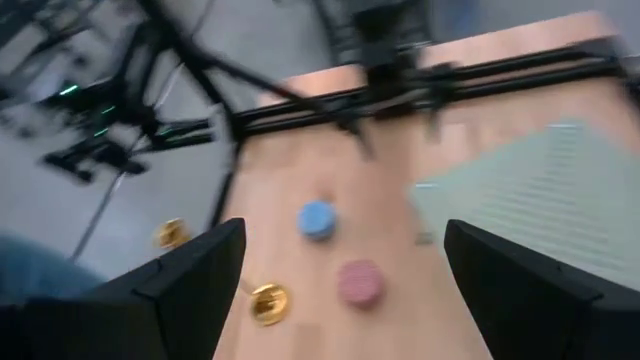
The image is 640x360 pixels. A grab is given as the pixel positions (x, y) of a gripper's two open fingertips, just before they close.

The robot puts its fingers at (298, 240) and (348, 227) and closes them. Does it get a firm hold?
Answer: Yes

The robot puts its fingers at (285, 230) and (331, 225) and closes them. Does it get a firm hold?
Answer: No

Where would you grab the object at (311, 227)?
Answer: [[302, 238], [340, 211]]

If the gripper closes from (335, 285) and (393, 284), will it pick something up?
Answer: Yes

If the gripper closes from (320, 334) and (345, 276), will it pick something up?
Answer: No

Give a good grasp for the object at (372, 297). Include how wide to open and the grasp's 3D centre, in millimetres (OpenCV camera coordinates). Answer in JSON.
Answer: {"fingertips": [[342, 303], [386, 271]], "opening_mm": 80, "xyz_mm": [66, 155, 471]}

